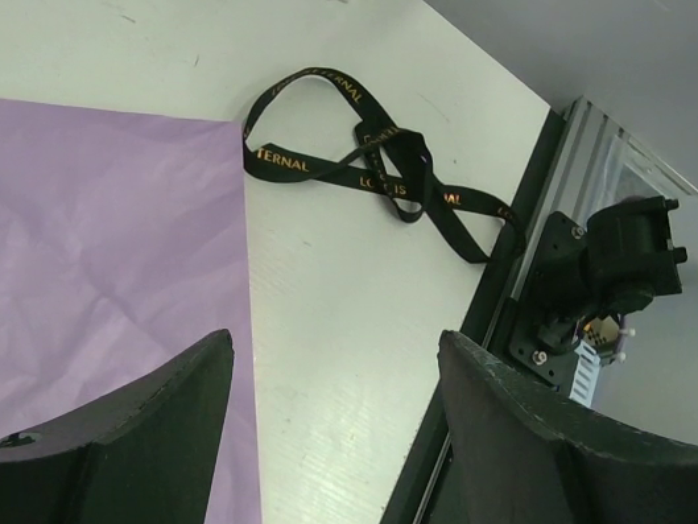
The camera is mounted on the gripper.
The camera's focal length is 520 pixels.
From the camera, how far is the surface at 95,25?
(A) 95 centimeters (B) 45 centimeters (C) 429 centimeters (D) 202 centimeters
B
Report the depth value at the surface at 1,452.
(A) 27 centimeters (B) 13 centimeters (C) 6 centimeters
C
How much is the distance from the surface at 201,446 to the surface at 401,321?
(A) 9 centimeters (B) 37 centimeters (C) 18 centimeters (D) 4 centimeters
B
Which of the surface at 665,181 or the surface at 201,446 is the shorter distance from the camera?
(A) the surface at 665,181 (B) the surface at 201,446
B
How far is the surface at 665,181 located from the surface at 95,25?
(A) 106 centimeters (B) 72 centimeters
B
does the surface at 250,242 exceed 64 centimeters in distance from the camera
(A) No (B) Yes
A
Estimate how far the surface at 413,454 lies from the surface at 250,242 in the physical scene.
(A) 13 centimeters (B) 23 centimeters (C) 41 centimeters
B
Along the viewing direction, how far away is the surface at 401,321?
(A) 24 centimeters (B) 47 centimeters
B
